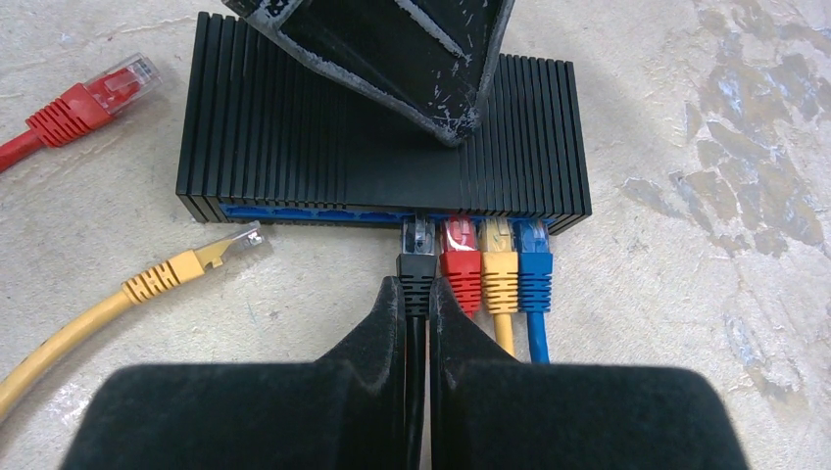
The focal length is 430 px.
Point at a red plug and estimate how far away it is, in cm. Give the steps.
Position in the image: (87, 107)
Endpoints: (64, 93), (84, 133)
Span in pixels = sqrt((84 - 64)**2 + (133 - 93)**2) = 45 px
Real span ~ 1.4 cm
Depth = focal length * real span / span in pixels = 430 * 1.4 / 45 = 13.4 cm
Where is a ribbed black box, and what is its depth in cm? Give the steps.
Position in the image: (301, 152)
Endpoints: (185, 115), (585, 165)
Span in pixels = sqrt((585 - 185)**2 + (165 - 115)**2) = 403 px
Real span ~ 13.7 cm
Depth = focal length * real span / span in pixels = 430 * 13.7 / 403 = 14.6 cm
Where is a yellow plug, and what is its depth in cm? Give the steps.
Position in the image: (500, 261)
Endpoints: (483, 288), (517, 285)
Span in pixels = sqrt((517 - 483)**2 + (288 - 285)**2) = 34 px
Real span ~ 1.2 cm
Depth = focal length * real span / span in pixels = 430 * 1.2 / 34 = 15.2 cm
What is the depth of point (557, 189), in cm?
15.2
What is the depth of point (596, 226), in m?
0.186
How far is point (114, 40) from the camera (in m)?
0.159
